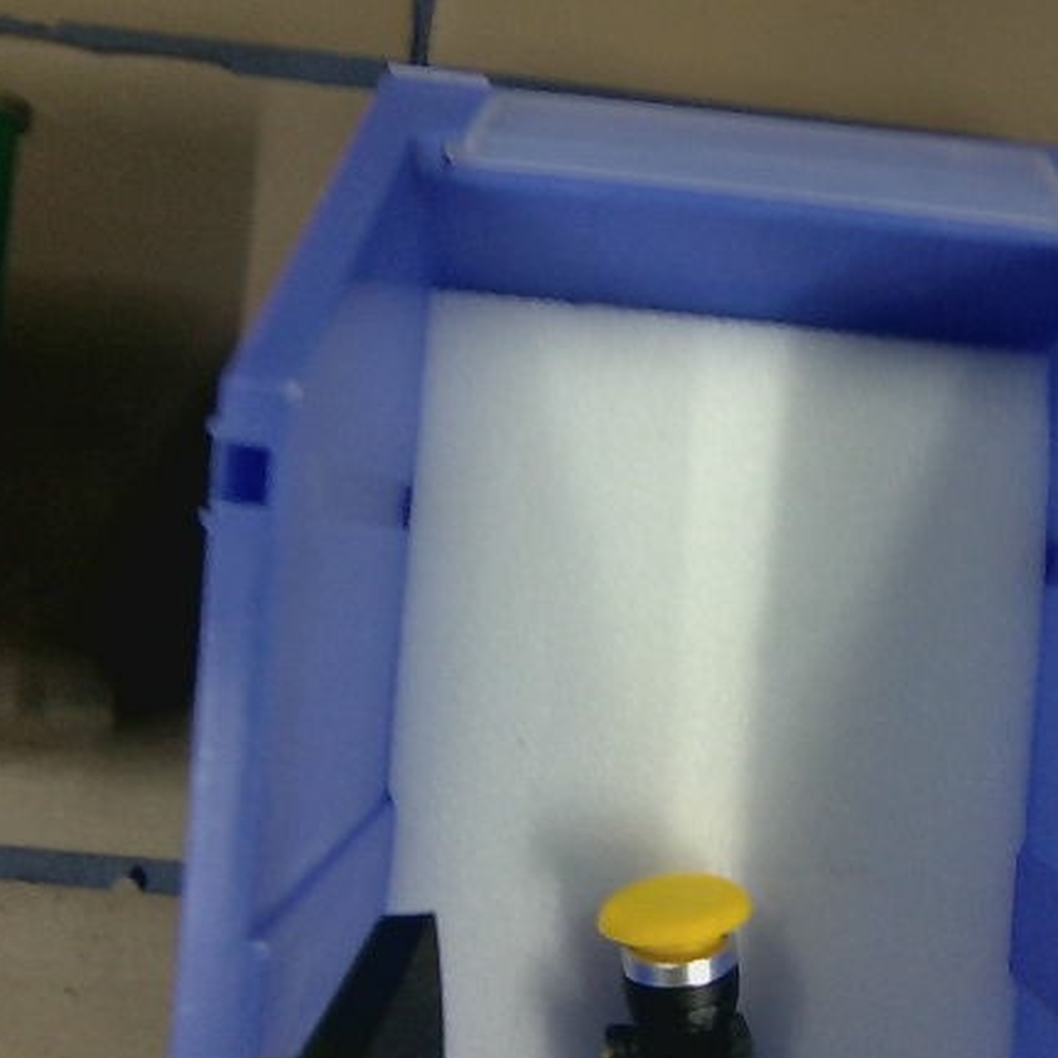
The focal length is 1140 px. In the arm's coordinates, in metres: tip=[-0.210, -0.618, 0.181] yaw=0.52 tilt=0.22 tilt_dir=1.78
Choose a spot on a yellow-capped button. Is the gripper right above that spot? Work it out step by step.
Yellow-capped button: at (673, 970)
Going straight down, the gripper lands at: (708, 793)
Offset right in the picture ≈ -0.010 m
Offset up in the picture ≈ -0.038 m
Picture right, in the arm's axes = (cos(yaw), sin(yaw)) = (cos(0.52), sin(0.52)) = (0.868, 0.497)
Picture up, in the arm's axes = (-sin(yaw), cos(yaw)) = (-0.497, 0.868)
Move = offset right × picture right + offset up × picture up = -0.010 × (0.868, 0.497) + (-0.038) × (-0.497, 0.868) = (0.010, -0.038) m
Target = tip + move = (-0.210, -0.618) + (0.010, -0.038) = (-0.200, -0.656) m
Distance to move = √(0.010² + (-0.038)²) = 0.039 m
Lined up (within 0.02 m)? 0.039 ≥ 0.02, so no
